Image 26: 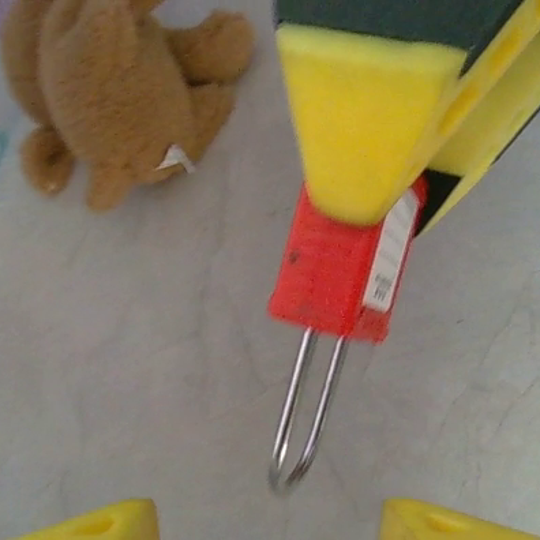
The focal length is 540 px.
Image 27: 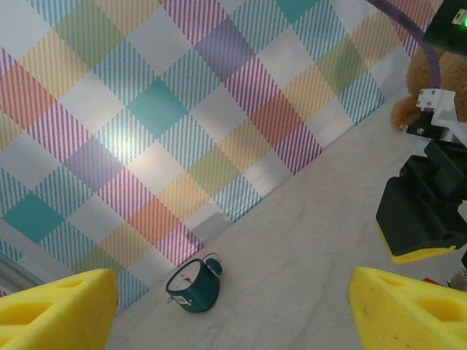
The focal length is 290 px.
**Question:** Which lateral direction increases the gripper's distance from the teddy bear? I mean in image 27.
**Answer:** left

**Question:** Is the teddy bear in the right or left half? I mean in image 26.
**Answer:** left

